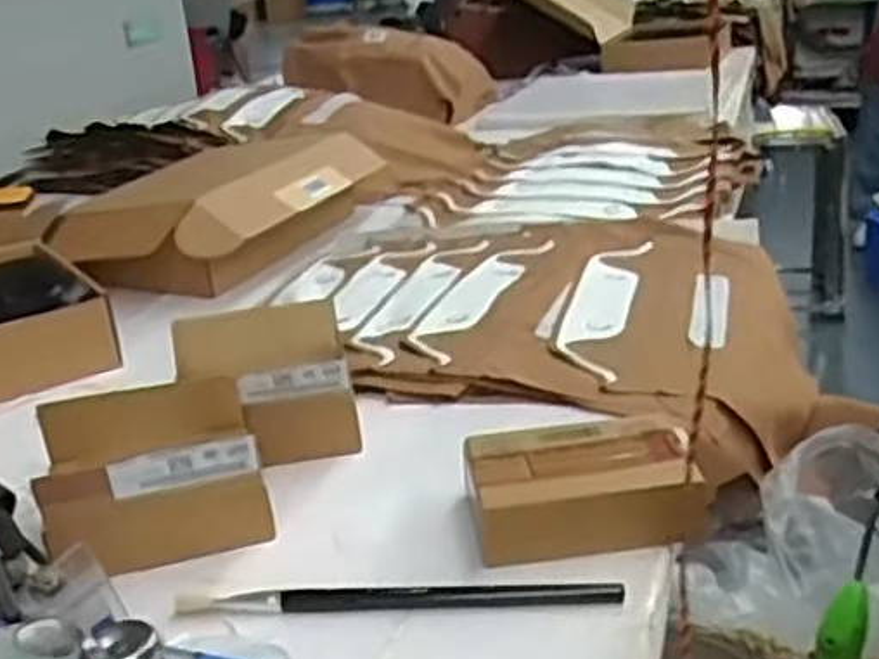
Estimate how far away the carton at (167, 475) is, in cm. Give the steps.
Endpoints: (35, 499), (259, 454)
True size ≈ 17.5 cm
Size in pixels = √((259 - 35)² + (499 - 454)²) = 228 px
Focal length ≈ 1060 px
Depth = focal length · true size / size in pixels = 1060 · 17.5 / 228 = 81.4 cm
